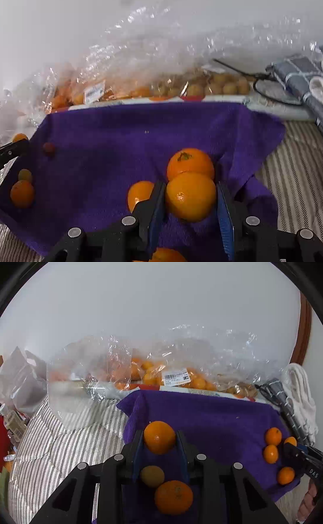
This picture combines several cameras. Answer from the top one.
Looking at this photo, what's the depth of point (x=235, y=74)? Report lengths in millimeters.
Depth: 265 millimeters.
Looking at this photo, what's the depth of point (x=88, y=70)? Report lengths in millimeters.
Depth: 325 millimeters.
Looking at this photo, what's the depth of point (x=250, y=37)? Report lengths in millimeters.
Depth: 195 millimeters.
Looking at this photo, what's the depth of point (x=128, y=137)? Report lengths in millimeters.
Depth: 241 millimeters.
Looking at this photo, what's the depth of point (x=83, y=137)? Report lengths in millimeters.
Depth: 264 millimeters.
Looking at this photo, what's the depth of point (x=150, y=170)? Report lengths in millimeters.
Depth: 190 millimeters.
